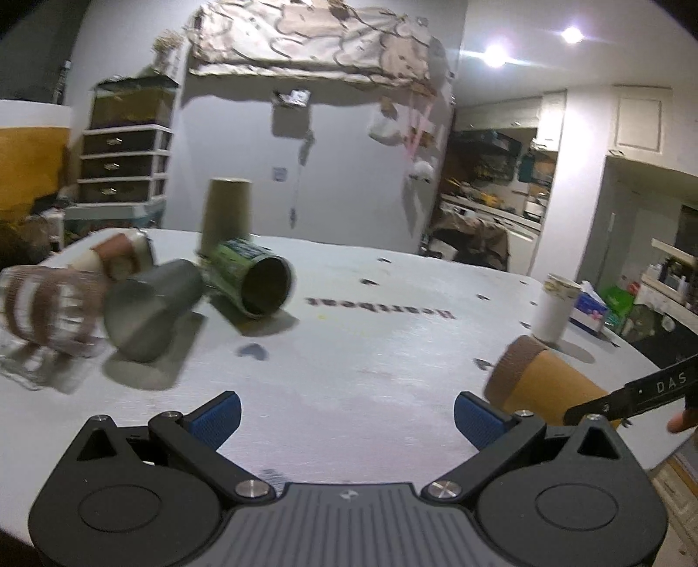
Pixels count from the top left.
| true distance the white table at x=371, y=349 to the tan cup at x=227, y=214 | 9.5 inches |
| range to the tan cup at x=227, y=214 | 14.7 inches |
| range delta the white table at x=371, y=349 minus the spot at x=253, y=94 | -25.7 inches |
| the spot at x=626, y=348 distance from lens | 19.4 inches |
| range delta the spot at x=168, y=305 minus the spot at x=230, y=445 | 1.5 inches |
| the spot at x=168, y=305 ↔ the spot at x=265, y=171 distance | 42.9 inches |
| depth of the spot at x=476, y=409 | 4.5 inches |
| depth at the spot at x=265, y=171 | 45.0 inches |
